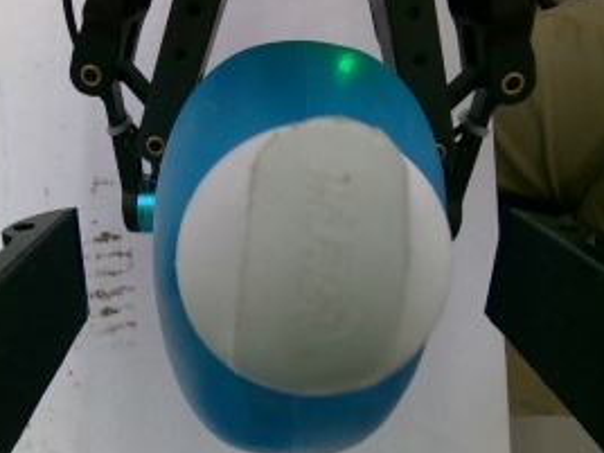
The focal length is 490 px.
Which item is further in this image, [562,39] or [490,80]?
[562,39]

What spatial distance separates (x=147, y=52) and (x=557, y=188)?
1.285ft

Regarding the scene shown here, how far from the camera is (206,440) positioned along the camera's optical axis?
295 mm

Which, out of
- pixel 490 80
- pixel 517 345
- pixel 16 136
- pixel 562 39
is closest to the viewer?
pixel 517 345

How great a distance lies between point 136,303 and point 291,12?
0.20 metres

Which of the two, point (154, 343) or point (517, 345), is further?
point (154, 343)

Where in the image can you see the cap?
(318, 258)

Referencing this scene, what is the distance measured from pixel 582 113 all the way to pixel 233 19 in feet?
1.03

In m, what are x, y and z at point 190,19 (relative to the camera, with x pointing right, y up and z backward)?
(-0.028, 0.053, -0.121)

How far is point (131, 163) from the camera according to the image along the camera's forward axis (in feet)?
0.47

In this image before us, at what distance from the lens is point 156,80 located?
0.415 feet

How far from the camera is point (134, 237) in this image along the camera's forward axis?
291 mm

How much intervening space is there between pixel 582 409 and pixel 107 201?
0.27 meters

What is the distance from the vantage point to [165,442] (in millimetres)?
293

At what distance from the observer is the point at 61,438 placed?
0.29m

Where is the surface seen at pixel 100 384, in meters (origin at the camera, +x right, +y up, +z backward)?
(-0.125, -0.097, -0.289)

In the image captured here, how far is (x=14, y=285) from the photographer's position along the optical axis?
7.3 centimetres

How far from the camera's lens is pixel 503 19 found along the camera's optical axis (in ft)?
0.40
